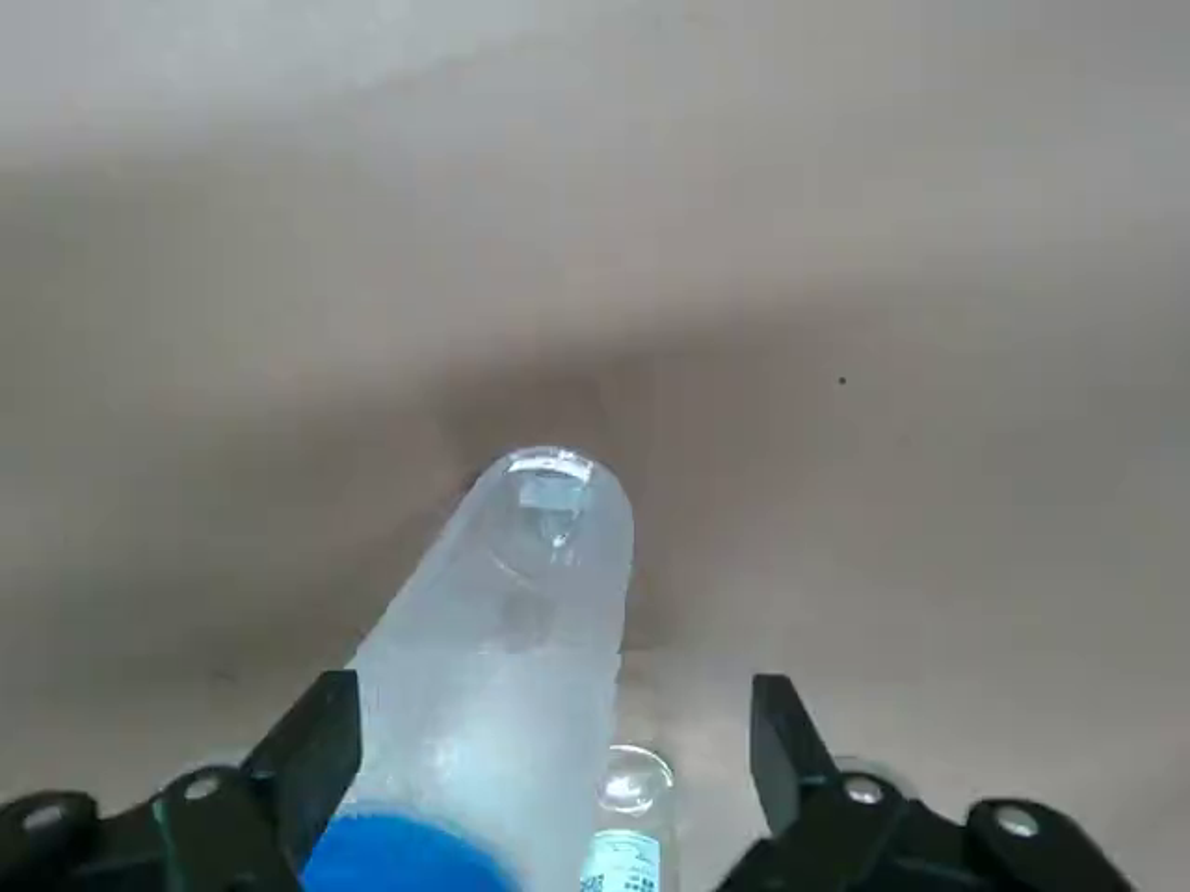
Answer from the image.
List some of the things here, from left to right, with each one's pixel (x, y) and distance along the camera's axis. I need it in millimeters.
clear plastic tube: [488, 682]; 190 mm
small glass vial: [633, 848]; 361 mm

